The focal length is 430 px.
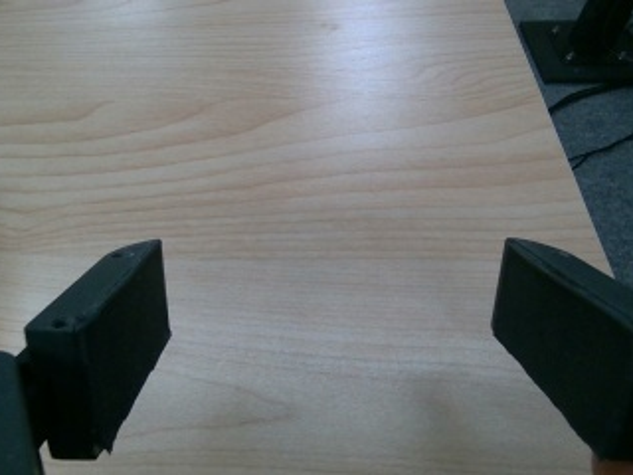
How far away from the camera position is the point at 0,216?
0.161 metres

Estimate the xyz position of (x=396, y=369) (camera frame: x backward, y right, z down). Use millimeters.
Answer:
(-127, 23, 38)

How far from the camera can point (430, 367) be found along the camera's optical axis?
0.127 meters

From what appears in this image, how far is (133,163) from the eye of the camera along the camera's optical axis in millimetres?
176

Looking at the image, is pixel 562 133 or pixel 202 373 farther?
pixel 562 133

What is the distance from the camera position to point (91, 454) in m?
0.064

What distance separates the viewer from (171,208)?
0.530ft

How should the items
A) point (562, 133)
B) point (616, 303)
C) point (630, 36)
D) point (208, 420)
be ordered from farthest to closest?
point (630, 36)
point (562, 133)
point (208, 420)
point (616, 303)

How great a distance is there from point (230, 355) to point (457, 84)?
0.513 ft

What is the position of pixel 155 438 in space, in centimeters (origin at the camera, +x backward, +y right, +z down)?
(-11.6, -4.5, 5.6)

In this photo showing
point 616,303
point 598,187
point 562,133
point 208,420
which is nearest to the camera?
point 616,303

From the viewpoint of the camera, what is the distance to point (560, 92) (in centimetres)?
118.8

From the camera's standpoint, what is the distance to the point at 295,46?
0.220 metres

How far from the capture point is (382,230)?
0.154 metres

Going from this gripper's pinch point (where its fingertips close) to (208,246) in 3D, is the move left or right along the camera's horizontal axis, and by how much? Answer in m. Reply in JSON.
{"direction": "left", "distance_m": 0.042}

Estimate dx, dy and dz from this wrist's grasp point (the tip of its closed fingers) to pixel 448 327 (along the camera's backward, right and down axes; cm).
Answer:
(-2.1, 3.7, 2.1)

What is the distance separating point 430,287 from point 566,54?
1388 millimetres

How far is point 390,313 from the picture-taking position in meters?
0.137

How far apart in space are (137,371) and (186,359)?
0.054 m

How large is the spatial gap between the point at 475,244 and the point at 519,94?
8.7cm

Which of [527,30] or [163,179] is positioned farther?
[527,30]

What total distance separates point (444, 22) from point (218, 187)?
0.154 meters

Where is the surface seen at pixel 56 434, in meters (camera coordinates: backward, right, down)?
(-0.064, -0.040, 0.030)

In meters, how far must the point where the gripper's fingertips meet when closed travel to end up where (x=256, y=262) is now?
0.043

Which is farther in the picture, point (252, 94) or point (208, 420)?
point (252, 94)

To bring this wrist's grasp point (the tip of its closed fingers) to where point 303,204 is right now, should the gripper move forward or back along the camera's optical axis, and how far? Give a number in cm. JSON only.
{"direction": "forward", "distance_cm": 4.9}

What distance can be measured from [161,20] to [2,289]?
17.1cm
